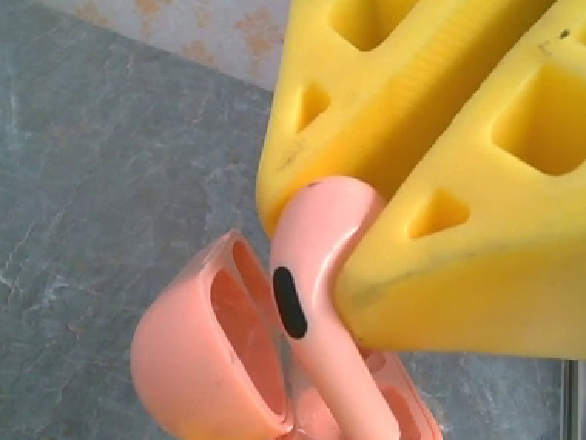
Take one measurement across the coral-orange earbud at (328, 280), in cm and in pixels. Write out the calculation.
True size ≈ 2.8 cm
Opposite edges: (321, 182), (341, 429)
Apparent size = √((341 - 321)² + (429 - 182)²) = 248 px
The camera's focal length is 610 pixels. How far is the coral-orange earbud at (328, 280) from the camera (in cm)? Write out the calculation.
Depth = focal length × true size / apparent size = 610 × 2.8 / 248 = 6.9 cm
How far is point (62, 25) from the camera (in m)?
0.647
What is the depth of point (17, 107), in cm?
51.4
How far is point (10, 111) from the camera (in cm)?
50.5
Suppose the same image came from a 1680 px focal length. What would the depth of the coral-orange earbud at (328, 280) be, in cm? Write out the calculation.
Depth = focal length × true size / apparent size = 1680 × 2.8 / 248 = 19.0 cm
